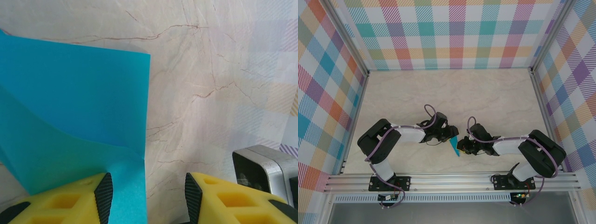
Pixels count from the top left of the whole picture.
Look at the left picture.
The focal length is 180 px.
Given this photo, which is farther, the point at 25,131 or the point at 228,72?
the point at 228,72

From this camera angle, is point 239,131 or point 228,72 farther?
point 239,131

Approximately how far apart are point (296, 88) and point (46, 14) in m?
0.56

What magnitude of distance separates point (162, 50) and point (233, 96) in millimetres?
117

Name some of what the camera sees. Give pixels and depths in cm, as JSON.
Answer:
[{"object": "sheet", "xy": [74, 107], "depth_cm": 7.0}]

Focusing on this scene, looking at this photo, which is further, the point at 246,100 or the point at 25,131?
the point at 246,100

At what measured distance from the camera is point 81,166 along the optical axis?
79mm

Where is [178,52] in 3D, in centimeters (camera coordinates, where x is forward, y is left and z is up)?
(10.8, -1.9, 3.6)

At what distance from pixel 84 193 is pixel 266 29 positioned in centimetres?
24.4

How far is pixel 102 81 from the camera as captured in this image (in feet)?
0.25

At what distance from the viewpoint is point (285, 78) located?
0.33m

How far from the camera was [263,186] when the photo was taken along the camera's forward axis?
0.368 ft

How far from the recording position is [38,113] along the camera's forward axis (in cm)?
6.3

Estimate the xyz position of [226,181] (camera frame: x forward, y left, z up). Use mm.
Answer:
(77, -34, -29)

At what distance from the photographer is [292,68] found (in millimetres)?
356

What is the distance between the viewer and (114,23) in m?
0.08

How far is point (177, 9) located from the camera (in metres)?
0.10

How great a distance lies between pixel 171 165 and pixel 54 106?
0.10 metres
